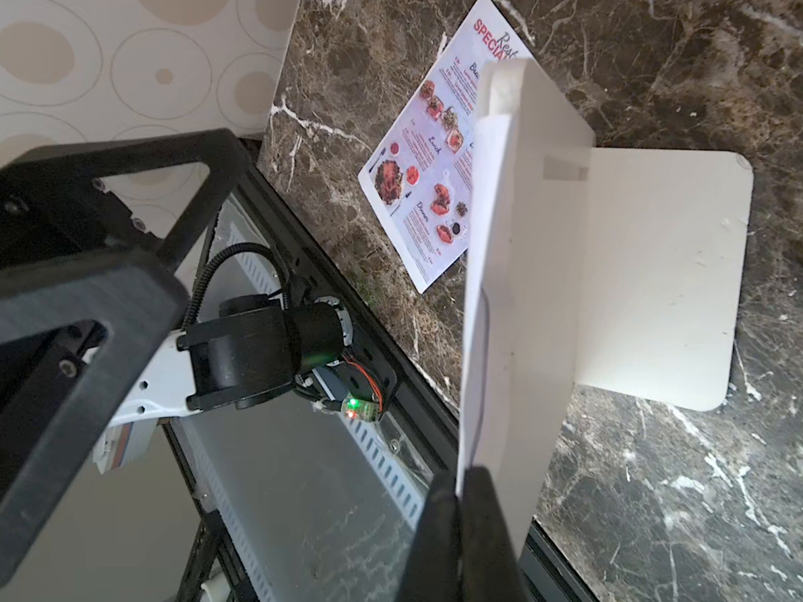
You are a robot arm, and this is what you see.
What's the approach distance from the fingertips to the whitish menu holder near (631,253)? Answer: Something like 198 millimeters.
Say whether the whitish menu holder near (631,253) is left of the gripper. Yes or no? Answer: No.
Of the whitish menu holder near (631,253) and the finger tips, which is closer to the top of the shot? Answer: The whitish menu holder near (631,253) is closer to the top edge than the finger tips.
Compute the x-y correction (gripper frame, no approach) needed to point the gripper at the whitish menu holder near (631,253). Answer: Move 109 millimeters right and 54 millimeters down.
